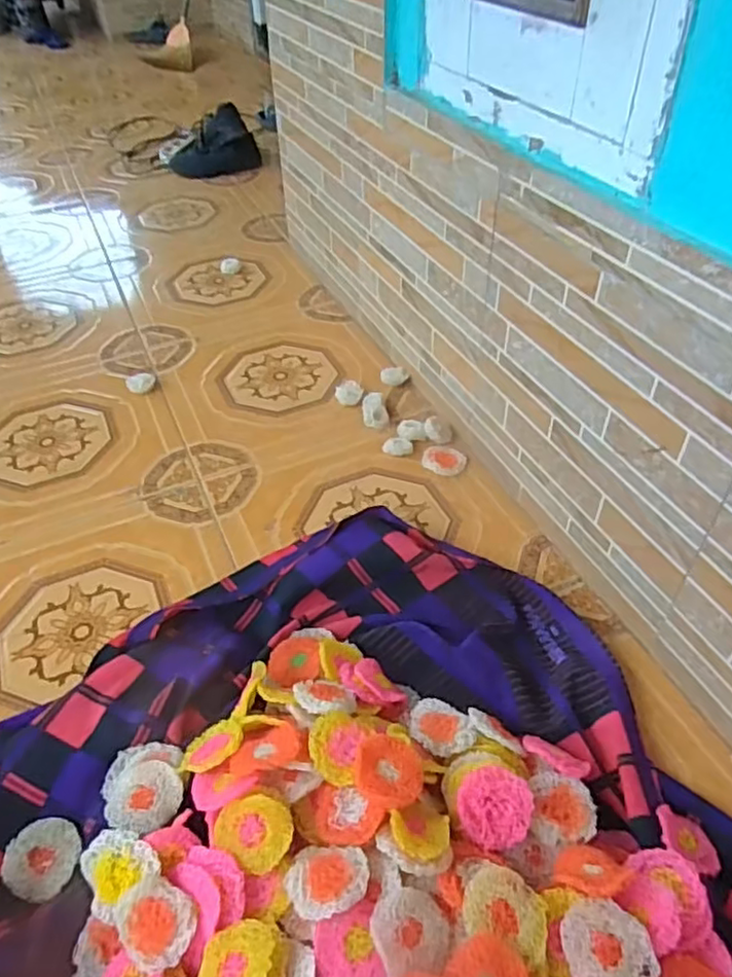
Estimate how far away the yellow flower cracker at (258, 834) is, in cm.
57.2
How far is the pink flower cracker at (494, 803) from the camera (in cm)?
59.6
